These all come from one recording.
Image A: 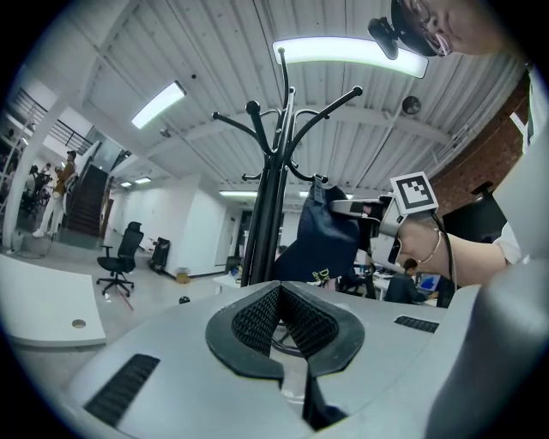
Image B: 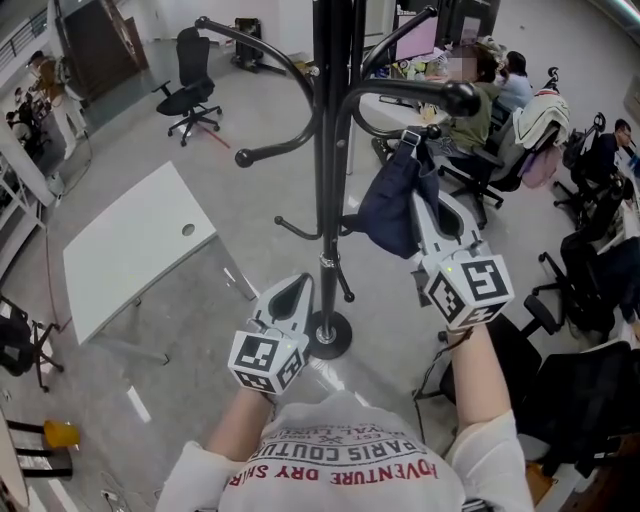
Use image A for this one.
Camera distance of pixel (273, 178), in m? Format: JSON {"result_m": 0.25}
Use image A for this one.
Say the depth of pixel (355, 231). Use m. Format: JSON {"result_m": 0.24}
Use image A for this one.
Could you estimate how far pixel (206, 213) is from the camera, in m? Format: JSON {"result_m": 3.40}
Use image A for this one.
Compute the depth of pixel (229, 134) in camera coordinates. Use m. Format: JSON {"result_m": 1.91}
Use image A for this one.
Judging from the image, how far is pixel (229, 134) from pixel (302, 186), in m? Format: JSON {"result_m": 2.07}
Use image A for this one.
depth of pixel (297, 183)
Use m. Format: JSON {"result_m": 3.24}
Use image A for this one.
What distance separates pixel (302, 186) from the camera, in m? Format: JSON {"result_m": 3.24}
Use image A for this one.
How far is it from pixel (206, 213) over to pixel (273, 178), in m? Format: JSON {"result_m": 3.73}
